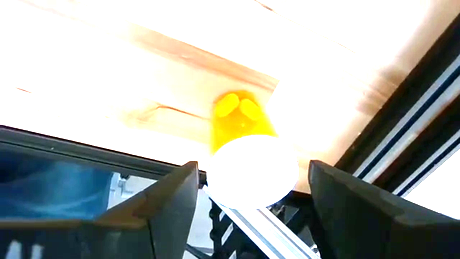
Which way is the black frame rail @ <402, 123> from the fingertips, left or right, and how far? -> 118 millimetres right, roughly.
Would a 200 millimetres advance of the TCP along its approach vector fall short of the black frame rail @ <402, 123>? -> No
